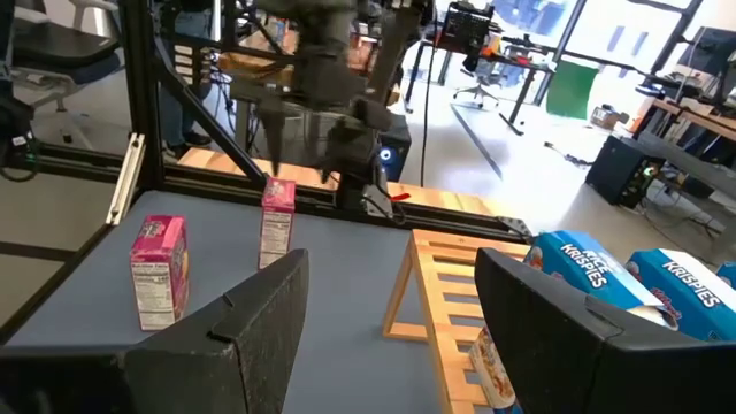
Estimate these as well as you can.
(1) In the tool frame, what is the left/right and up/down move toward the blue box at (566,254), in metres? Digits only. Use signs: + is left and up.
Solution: -0.106, -0.048
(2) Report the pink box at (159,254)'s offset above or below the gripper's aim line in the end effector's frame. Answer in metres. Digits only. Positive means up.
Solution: -0.127
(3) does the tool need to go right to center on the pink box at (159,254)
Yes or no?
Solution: no
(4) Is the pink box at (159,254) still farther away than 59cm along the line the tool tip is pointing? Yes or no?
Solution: no
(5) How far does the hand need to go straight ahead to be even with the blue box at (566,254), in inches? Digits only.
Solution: 3.8
